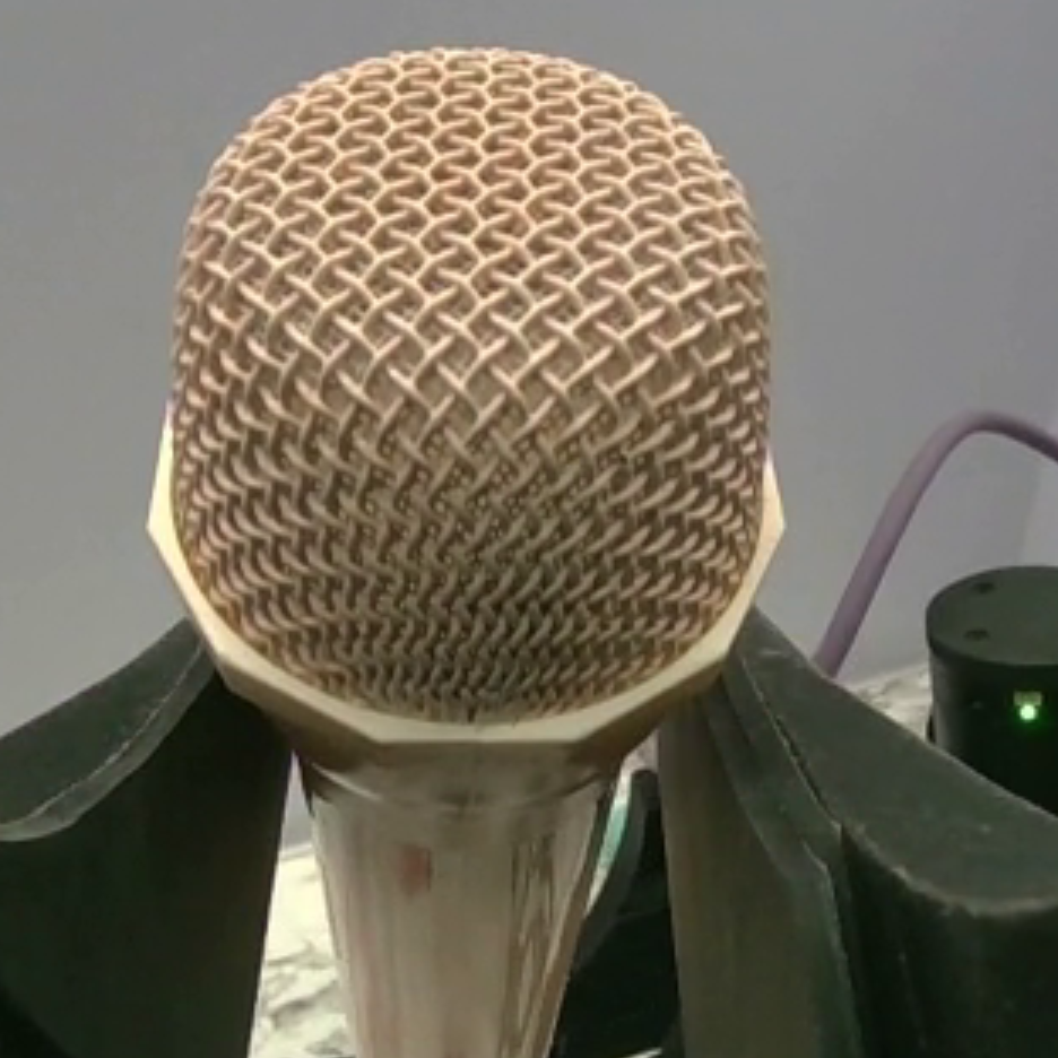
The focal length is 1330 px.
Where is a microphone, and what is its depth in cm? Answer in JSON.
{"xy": [466, 503], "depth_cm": 8.7}
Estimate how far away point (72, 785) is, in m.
0.085
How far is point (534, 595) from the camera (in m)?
0.091
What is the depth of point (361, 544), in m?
0.090
